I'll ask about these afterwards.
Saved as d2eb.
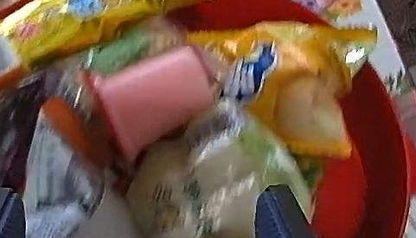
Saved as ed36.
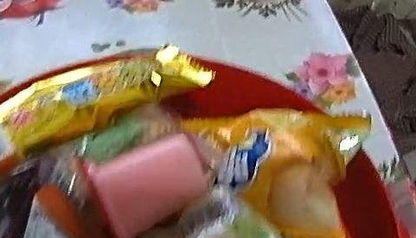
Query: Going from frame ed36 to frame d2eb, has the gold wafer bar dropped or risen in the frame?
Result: risen
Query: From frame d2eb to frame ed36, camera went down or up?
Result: up
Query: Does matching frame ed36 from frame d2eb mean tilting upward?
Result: yes
